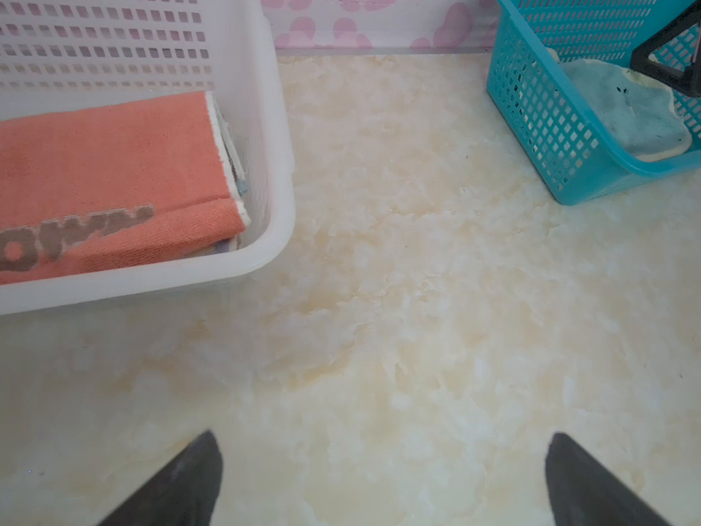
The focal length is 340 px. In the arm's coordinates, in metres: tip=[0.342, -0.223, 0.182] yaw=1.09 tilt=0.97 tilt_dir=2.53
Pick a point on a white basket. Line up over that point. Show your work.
White basket: pixel (30, 37)
Where the gripper would land: (329, 454)
Error right in the picture ≈ -0.255 m
Error up in the picture ≈ 0.270 m
Picture right, in the arm's axes = (cos(yaw), sin(yaw)) = (cos(1.09), sin(1.09)) = (0.462, 0.887)
Picture up, in the arm's axes = (-sin(yaw), cos(yaw)) = (-0.887, 0.462)
Move = error right × picture right + error up × picture up = -0.255 × (0.462, 0.887) + 0.270 × (-0.887, 0.462) = (-0.357, -0.101) m
Target = tip + move = (0.342, -0.223) + (-0.357, -0.101) = (-0.015, -0.324) m
Length of the move = √((-0.357)² + (-0.101)²) = 0.371 m
Already lined up (within 0.02 m)? 0.371 ≥ 0.02, so no
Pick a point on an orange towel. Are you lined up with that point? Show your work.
Orange towel: pixel (97, 189)
Where the gripper would land: (329, 454)
Error right in the picture ≈ -0.177 m
Error up in the picture ≈ 0.155 m
Picture right, in the arm's axes = (cos(yaw), sin(yaw)) = (cos(1.09), sin(1.09)) = (0.462, 0.887)
Picture up, in the arm's axes = (-sin(yaw), cos(yaw)) = (-0.887, 0.462)
Move = error right × picture right + error up × picture up = -0.177 × (0.462, 0.887) + 0.155 × (-0.887, 0.462) = (-0.219, -0.085) m
Target = tip + move = (0.342, -0.223) + (-0.219, -0.085) = (0.123, -0.308) m
Length of the move = √((-0.219)² + (-0.085)²) = 0.235 m
Lined up (within 0.02 m)? 0.235 ≥ 0.02, so no
